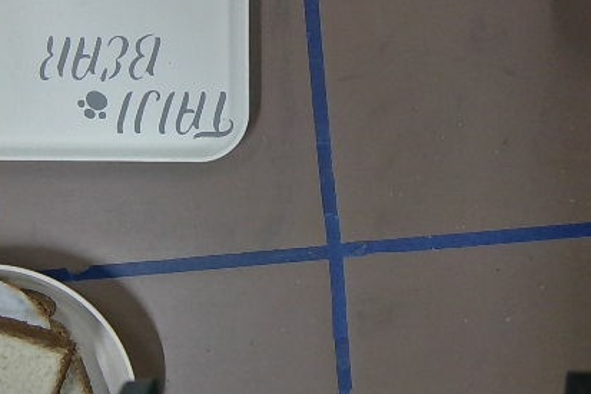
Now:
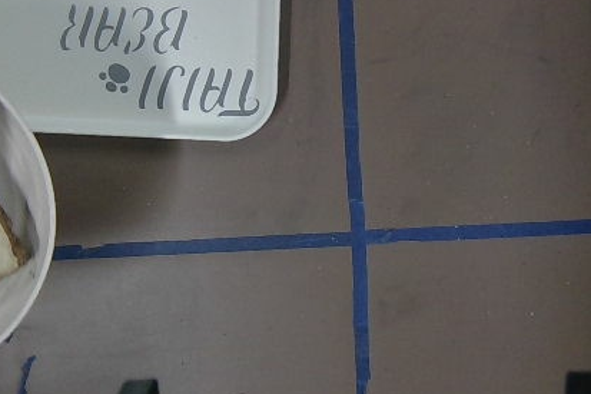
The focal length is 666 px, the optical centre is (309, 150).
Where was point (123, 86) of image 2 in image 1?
[101, 112]
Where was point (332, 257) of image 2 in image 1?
[310, 270]
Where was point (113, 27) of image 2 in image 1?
[90, 56]
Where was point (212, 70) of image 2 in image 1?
[186, 94]
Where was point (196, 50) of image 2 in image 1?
[171, 75]
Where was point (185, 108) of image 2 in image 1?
[161, 131]
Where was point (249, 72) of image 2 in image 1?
[222, 94]
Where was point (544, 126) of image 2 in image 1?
[511, 136]
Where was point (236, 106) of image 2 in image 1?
[211, 128]
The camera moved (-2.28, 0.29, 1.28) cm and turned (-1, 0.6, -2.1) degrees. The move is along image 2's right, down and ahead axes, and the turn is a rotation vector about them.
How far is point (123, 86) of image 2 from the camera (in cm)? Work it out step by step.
Match in image 1: (101, 112)
Lens distortion: small
Corrected for the turn = (101, 112) rotated by (1, -0.6, 2.1) degrees = (95, 92)
Disparity in x = 95 - 123 = -28 px
Pixels from centre = 95 - 309 = -214 px
Depth = (focal length * move right - pixels from centre * move ahead) / disparity = (666 * (-2.28) - (-214) * 1.28) / (-28) = (-1518.48 - (-273.92)) / (-28) = -1244.56 / (-28) = 44.4 cm
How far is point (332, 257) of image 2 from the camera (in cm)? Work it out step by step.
Match in image 1: (310, 270)
Lens distortion: small
Corrected for the turn = (310, 270) rotated by (1, -0.6, 2.1) degrees = (299, 258)
Disparity in x = 299 - 332 = -33 px
Pixels from centre = 299 - 309 = -10 px
Depth = (focal length * move right - pixels from centre * move ahead) / disparity = (666 * (-2.28) - (-10) * 1.28) / (-33) = (-1518.48 - (-12.8)) / (-33) = -1505.68 / (-33) = 45.6 cm
